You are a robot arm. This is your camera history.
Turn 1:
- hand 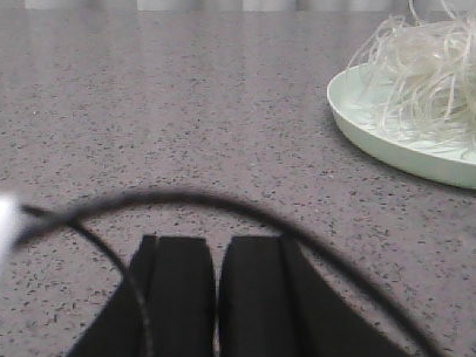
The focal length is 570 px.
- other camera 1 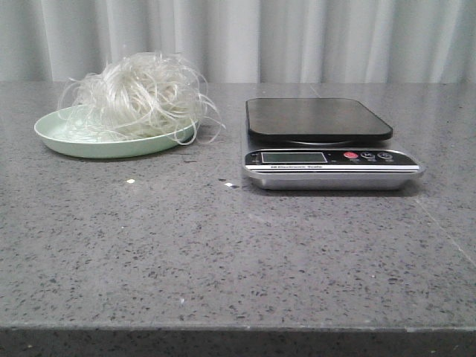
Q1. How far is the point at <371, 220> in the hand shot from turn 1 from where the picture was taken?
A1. 28.0 centimetres.

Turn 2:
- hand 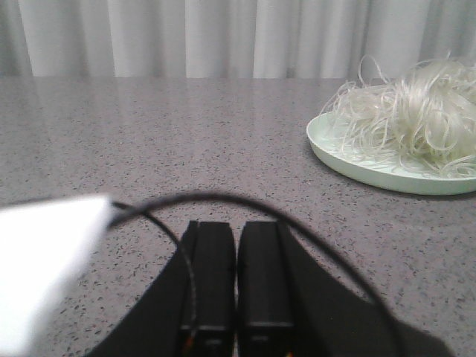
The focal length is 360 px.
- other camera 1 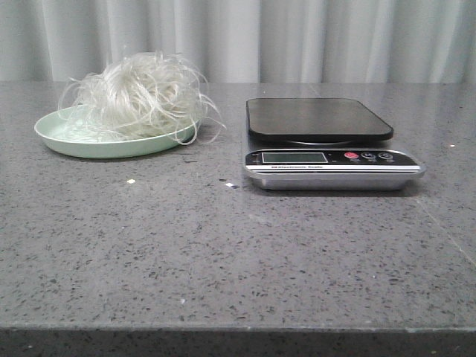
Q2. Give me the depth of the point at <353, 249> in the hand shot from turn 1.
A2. 25.9 centimetres.

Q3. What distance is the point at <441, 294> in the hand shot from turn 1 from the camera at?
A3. 23.5 centimetres.

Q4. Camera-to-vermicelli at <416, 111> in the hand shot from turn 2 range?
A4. 32.4 centimetres.

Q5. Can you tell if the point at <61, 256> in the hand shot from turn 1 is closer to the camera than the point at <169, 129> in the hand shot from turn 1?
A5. Yes.

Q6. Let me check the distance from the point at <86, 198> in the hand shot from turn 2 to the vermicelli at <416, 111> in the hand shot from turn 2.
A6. 29.0 centimetres.

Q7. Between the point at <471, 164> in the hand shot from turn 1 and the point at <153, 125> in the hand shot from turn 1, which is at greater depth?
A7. The point at <153, 125> in the hand shot from turn 1.

